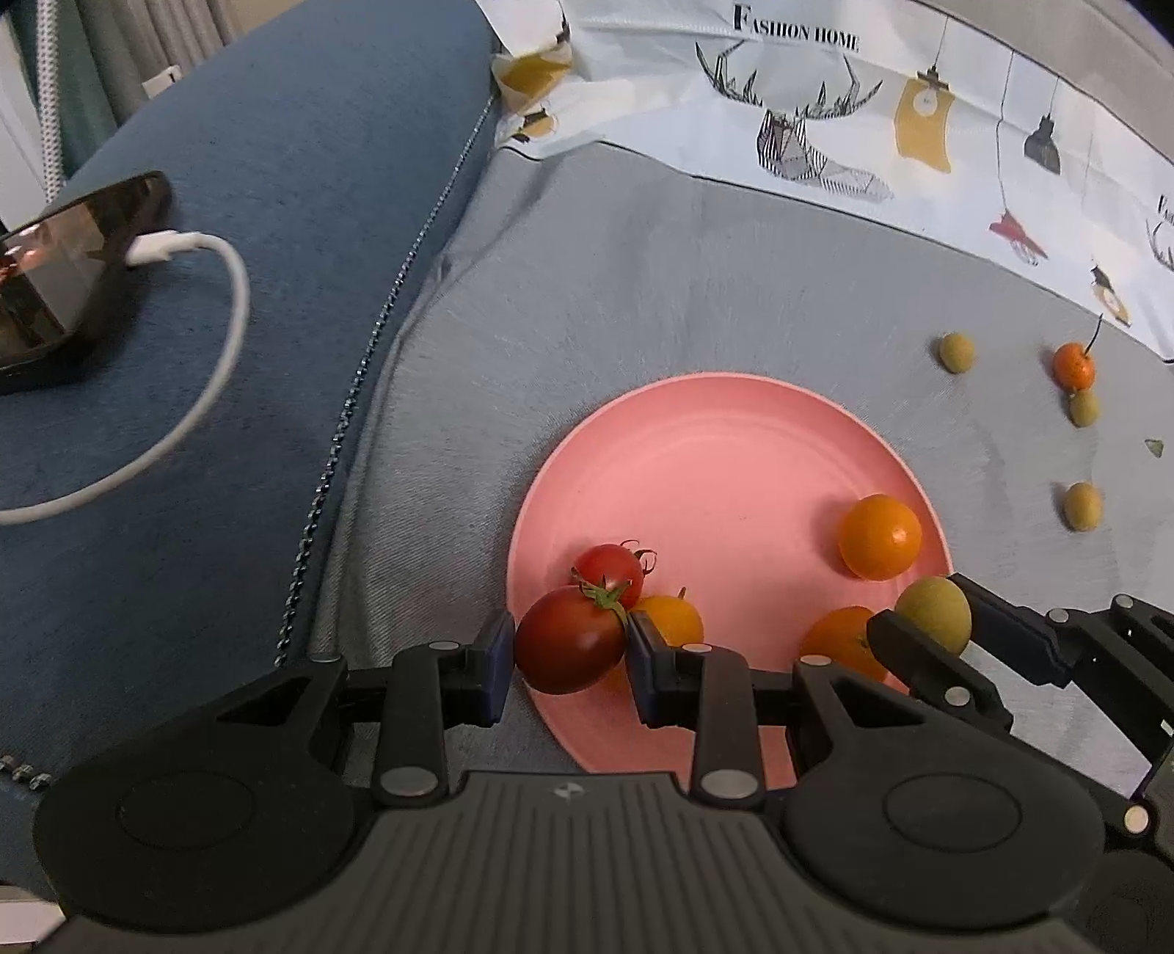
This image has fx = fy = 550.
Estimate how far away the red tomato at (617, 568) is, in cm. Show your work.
True span ≈ 2.5 cm
Endpoints: (584, 552), (642, 581)
Apparent span = √((642 − 584)² + (581 − 552)²) = 65 px
Depth = focal length × true span ÷ apparent span = 550 × 2.5 ÷ 65 = 21.2 cm
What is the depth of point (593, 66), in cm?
39.7
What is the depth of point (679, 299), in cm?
29.9
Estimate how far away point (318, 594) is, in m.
0.202
